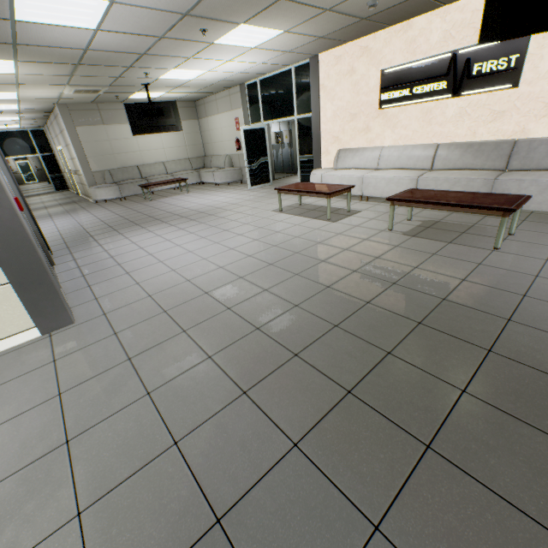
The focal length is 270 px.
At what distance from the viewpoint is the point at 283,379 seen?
1.96m

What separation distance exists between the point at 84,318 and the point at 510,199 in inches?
211

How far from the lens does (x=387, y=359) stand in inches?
80.2

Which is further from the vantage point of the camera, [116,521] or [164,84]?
[164,84]

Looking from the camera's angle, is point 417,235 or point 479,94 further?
point 479,94

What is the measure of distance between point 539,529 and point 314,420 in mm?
1013

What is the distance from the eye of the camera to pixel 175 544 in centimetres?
121

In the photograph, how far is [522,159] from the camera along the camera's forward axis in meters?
4.55

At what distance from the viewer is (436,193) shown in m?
4.22

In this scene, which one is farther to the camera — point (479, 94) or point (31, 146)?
point (31, 146)

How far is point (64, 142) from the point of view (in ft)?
36.2

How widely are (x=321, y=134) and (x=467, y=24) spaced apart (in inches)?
141

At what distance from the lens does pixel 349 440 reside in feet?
5.03

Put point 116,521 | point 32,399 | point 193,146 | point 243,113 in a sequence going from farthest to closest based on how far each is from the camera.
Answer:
point 193,146
point 243,113
point 32,399
point 116,521

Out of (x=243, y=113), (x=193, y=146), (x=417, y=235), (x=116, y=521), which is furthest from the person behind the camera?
(x=193, y=146)

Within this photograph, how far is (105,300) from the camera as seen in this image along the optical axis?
3.34 metres

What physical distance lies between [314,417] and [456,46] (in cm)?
661

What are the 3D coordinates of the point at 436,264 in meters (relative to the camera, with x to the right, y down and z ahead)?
(1.95, -0.12, 3.29)

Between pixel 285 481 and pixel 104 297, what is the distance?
3060 mm

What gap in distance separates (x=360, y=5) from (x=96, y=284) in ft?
19.3

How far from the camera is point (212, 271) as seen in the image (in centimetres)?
376

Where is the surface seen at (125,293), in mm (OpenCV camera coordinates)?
(-1870, 243, 3449)

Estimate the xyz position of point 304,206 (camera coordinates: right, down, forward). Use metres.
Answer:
(0.73, -1.61, 6.57)
